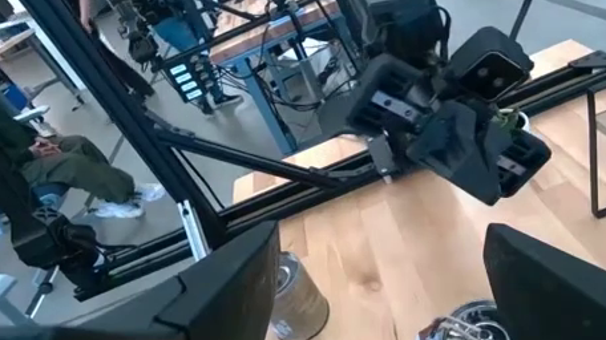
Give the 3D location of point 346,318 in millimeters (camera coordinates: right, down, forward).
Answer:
(55, 185, 536)

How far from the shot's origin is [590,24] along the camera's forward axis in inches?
95.37

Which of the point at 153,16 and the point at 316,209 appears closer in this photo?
the point at 316,209

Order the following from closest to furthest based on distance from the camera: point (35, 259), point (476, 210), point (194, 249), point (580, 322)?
point (580, 322) → point (476, 210) → point (194, 249) → point (35, 259)

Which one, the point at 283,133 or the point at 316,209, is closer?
the point at 316,209

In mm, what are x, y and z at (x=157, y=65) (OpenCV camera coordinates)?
(-631, -458, 1955)

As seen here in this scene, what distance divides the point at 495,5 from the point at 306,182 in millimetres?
3133

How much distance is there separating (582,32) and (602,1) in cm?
40.5

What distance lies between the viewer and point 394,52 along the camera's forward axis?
1.275ft

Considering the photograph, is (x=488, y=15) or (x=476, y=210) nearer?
(x=476, y=210)

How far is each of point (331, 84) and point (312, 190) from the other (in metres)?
2.087

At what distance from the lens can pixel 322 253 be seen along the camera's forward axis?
646 mm

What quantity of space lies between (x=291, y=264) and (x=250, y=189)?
36.1cm

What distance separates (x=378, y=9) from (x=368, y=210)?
0.369m

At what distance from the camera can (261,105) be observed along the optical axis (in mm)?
2012

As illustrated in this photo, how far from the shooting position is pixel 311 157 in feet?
2.860

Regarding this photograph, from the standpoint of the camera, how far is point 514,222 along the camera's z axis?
0.535 metres

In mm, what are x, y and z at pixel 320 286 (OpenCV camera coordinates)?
(26, 160, 595)

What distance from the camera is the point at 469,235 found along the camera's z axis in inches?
21.62

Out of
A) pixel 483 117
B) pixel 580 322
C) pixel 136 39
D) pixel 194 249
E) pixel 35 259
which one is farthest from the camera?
pixel 136 39

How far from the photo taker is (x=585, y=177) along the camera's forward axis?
1.765 ft

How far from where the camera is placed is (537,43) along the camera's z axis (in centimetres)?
251.8

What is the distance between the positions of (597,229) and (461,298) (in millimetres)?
181
